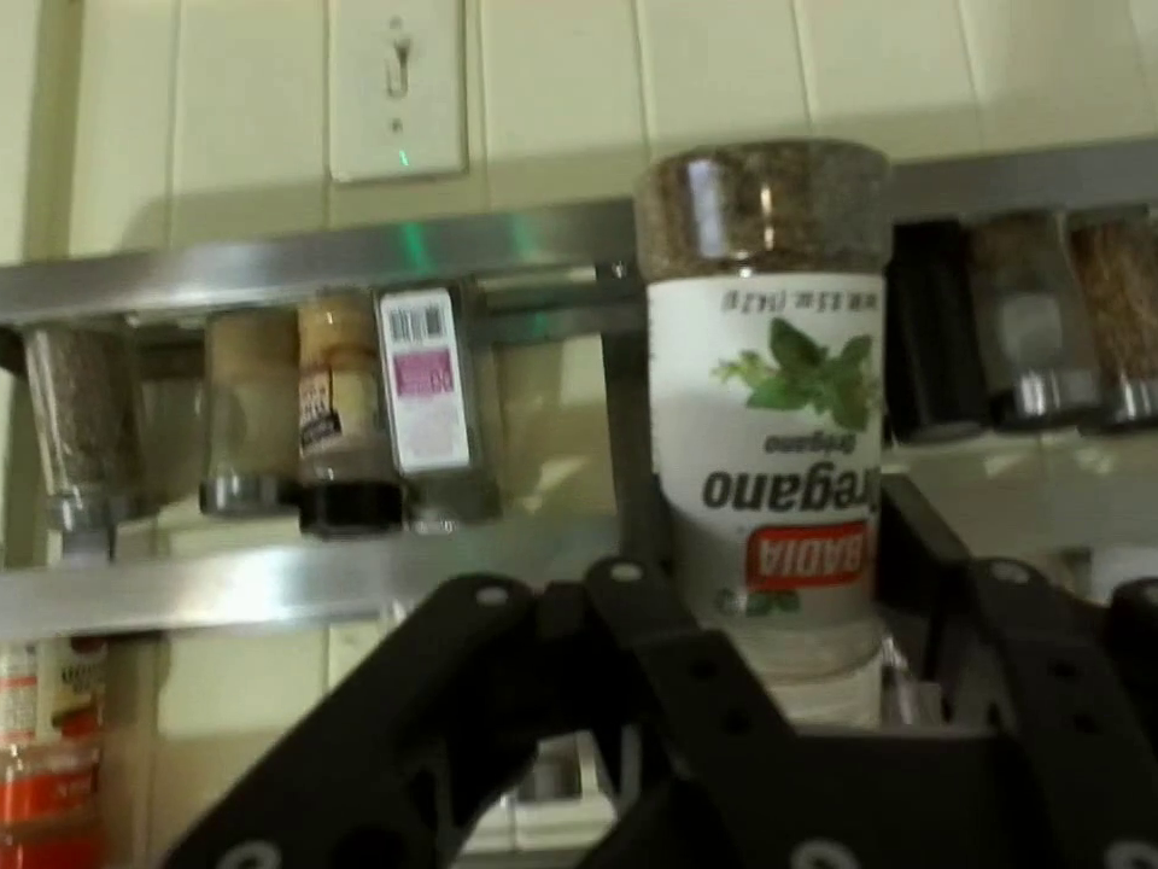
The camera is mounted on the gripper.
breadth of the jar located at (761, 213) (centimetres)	4
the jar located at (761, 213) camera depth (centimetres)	14
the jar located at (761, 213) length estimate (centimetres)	9
